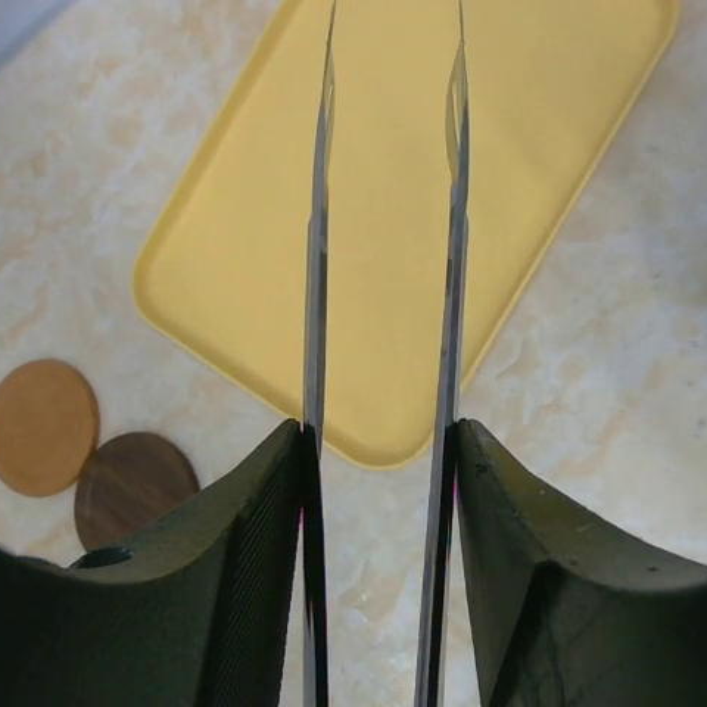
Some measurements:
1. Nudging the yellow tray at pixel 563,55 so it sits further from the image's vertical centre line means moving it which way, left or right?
right
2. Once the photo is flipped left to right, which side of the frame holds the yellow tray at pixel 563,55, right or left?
left
